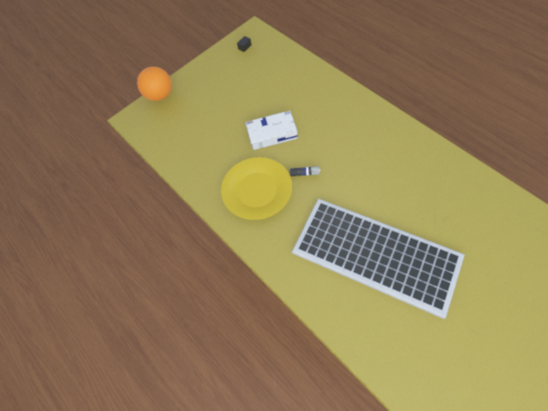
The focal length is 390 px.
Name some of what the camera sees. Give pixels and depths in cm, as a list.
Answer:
- keyboard (381, 257): 74.0 cm
- plate (256, 188): 84.9 cm
- box (271, 130): 88.6 cm
- battery (304, 171): 84.3 cm

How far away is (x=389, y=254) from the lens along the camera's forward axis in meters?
0.741

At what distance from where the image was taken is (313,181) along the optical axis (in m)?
0.849

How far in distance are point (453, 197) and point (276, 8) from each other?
1.803m

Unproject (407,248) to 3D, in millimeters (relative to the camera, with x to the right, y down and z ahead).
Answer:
(257, 83, 743)

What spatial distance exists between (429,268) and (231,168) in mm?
459

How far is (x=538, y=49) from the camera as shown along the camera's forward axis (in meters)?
1.875

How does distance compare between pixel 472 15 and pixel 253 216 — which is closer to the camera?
pixel 253 216

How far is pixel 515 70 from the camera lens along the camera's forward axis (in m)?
1.828

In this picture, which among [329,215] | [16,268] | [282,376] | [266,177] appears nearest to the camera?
[329,215]

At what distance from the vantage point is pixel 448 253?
73.4 centimetres

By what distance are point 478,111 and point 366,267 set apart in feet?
4.476

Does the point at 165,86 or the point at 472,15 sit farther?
the point at 472,15

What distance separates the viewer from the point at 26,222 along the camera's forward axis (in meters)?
1.697

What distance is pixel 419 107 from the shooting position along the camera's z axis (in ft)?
5.847

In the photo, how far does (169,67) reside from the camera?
2053 millimetres

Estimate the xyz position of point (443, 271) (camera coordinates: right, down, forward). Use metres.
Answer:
(0.316, 0.122, 0.720)

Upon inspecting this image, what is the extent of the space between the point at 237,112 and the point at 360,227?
0.422m
